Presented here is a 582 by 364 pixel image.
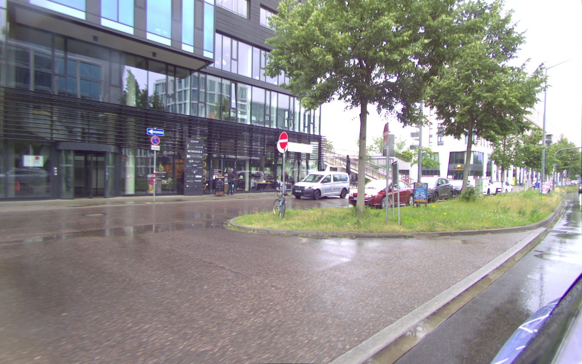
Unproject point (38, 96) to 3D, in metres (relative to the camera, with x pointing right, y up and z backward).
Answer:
(-11.74, 3.74, -14.19)

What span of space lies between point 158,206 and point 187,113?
8352 millimetres

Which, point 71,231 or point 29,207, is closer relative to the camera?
point 71,231

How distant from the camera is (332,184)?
2024 cm

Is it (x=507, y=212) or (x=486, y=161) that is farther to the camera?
(x=486, y=161)

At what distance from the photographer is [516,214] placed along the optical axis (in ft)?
34.4

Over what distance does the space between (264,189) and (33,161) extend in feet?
55.4

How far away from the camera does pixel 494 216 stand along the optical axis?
30.7 feet

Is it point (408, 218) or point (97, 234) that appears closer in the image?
point (97, 234)

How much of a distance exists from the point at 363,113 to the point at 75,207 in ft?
38.8

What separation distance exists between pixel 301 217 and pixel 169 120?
12287 millimetres

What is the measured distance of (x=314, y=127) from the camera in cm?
2757

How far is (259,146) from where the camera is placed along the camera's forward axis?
2827 cm

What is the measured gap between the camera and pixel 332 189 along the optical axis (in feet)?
66.2

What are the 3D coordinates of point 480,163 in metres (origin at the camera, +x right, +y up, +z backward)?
(38.92, 2.97, -60.47)

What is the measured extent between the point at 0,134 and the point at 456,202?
2266 centimetres

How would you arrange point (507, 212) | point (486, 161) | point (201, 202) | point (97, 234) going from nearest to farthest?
point (97, 234), point (507, 212), point (201, 202), point (486, 161)

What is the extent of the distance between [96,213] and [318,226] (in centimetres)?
819

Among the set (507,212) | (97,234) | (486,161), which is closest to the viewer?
(97,234)

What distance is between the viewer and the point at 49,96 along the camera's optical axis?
48.7ft

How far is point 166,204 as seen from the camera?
46.5 feet

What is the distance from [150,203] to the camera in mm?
14266

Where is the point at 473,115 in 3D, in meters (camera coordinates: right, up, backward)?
(10.30, 3.33, -16.58)
